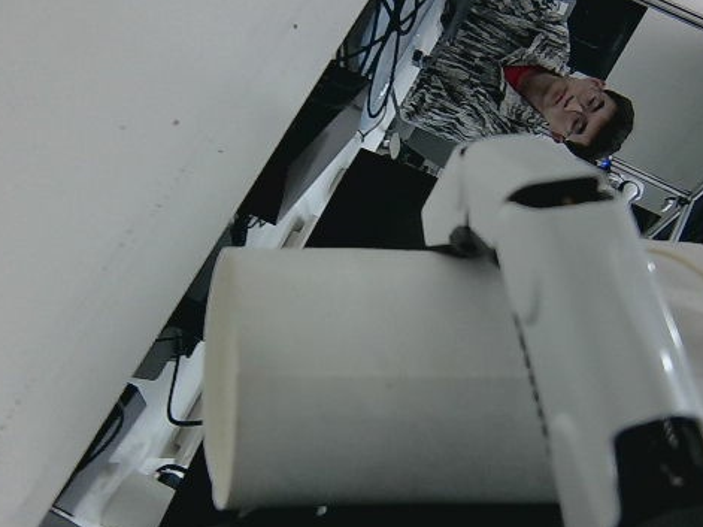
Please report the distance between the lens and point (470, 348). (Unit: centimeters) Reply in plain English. Its depth is about 12.5 centimetres.
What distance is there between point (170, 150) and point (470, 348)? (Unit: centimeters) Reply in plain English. It comes to 36.3 centimetres.
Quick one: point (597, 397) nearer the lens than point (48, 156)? Yep.
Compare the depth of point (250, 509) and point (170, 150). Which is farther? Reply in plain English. Point (170, 150) is further.
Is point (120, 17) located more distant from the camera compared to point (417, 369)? Yep.
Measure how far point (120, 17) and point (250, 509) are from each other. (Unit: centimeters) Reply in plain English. Roughly 28.8 centimetres.
